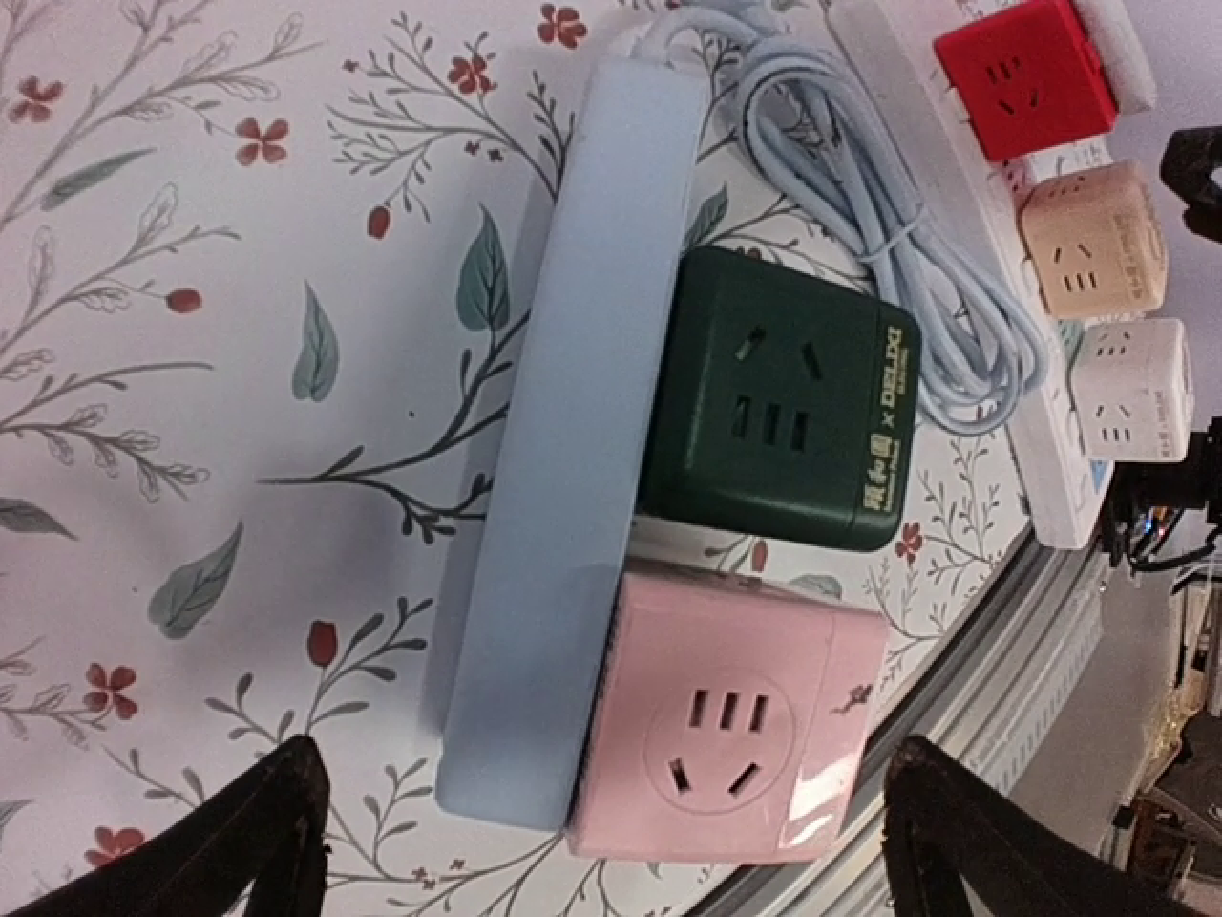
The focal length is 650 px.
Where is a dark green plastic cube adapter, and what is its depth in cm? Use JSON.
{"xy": [787, 386], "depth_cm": 12.4}
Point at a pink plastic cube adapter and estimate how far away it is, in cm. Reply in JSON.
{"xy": [732, 721], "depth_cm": 11.6}
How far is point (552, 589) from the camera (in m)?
0.118
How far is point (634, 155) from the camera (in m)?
0.127
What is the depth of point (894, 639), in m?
0.242
